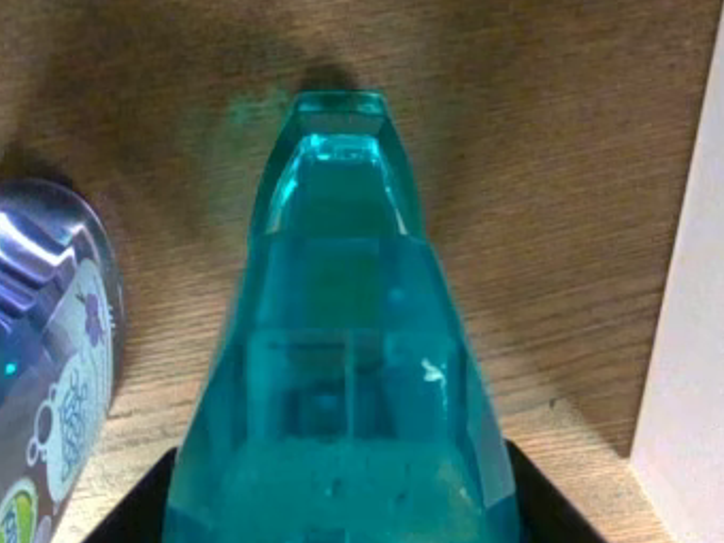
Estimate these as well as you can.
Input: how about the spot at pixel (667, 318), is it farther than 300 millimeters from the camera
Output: No
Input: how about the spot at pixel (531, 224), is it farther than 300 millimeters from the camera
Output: No
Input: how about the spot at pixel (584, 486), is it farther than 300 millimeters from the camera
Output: No
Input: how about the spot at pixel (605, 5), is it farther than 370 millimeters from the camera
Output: No
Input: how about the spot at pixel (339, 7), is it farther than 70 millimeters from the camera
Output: Yes
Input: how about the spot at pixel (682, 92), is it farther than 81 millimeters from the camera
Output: Yes
